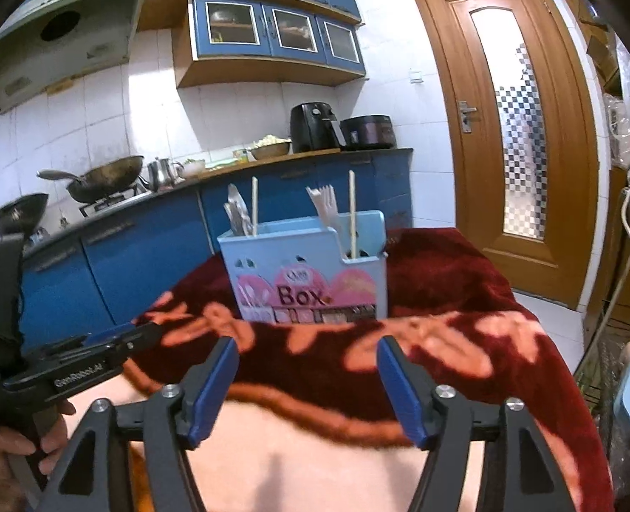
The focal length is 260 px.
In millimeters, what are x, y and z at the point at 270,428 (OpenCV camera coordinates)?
(-33, 130, 165)

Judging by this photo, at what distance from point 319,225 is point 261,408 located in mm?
218

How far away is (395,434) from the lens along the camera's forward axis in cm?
14.3

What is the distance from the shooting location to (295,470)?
5.02 inches

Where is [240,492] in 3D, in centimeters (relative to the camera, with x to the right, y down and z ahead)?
(-4.7, 15.2, 11.1)

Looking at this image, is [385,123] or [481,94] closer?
[481,94]

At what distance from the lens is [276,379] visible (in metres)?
0.215

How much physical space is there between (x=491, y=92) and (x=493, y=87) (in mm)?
33

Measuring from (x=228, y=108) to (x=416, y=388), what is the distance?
1452 mm

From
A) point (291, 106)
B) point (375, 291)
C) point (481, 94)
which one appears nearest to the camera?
point (375, 291)

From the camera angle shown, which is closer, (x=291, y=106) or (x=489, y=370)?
(x=489, y=370)

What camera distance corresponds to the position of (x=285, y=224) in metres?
0.330

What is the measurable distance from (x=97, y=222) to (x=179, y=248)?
266 millimetres

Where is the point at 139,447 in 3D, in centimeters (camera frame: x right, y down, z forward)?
(-14.7, 15.9, 13.6)

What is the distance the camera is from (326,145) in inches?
47.90

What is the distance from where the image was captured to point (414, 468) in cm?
11.4

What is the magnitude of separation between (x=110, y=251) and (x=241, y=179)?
458mm

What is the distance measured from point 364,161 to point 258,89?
75.4 centimetres

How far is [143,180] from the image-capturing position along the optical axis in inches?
36.87

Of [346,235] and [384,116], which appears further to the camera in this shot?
[384,116]

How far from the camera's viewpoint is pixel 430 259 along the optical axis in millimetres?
386

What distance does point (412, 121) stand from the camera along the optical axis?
4.332ft

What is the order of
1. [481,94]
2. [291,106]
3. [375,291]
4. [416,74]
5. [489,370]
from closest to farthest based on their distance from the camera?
[489,370] < [375,291] < [481,94] < [416,74] < [291,106]
